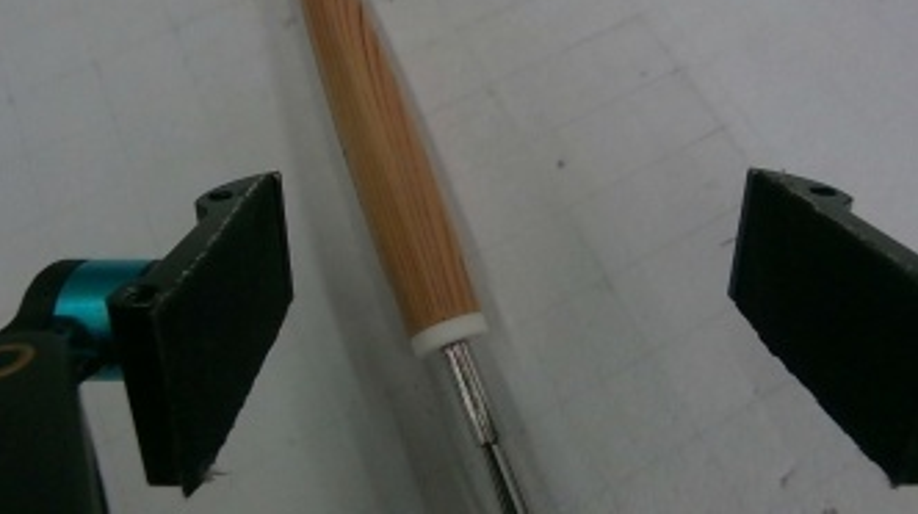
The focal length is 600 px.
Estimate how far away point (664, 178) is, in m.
0.149
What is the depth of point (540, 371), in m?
0.135
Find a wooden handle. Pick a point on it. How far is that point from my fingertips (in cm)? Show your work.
Where the fingertips would meet: at (495, 216), depth ≈ 11.2 cm
Wooden handle: at (402, 200), depth ≈ 12.7 cm
Ahead = object depth - fingertip depth = 12.7 - 11.2 = 1.5 cm
Right of the fingertips ≈ -1.8 cm
Down from the fingertips ≈ -0.3 cm
Straight-line distance = √(ahead² + right² + down²) = √(1.5² + (-1.8)² + (-0.3)²) = 2.4 cm
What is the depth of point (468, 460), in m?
0.129
